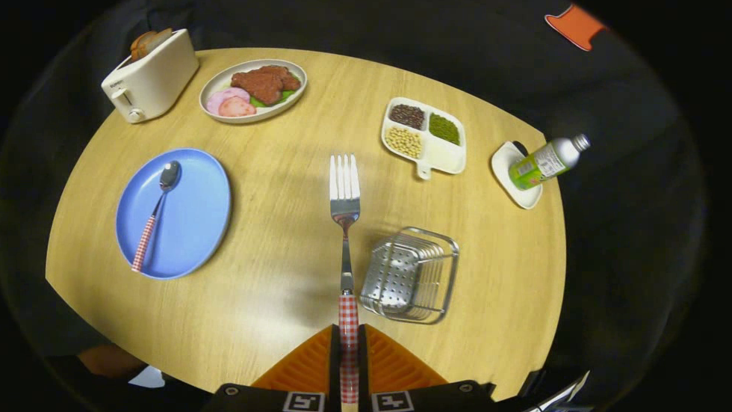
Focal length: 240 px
Checking: how far is the checked handle located at x=349, y=313 from my camera right now? Use centimeters. Roughly is fine.
13
Measure the checked handle located at x=349, y=313 to the point at x=281, y=160, straight line. Use centimeters. Roughly is fine.
28
What distance separates the point at x=482, y=250 from the camera? Use centimeters. Roughly is fine.
34
Say whether the point at x=370, y=84 sits closer to the lens than the point at x=315, y=390 does.
No
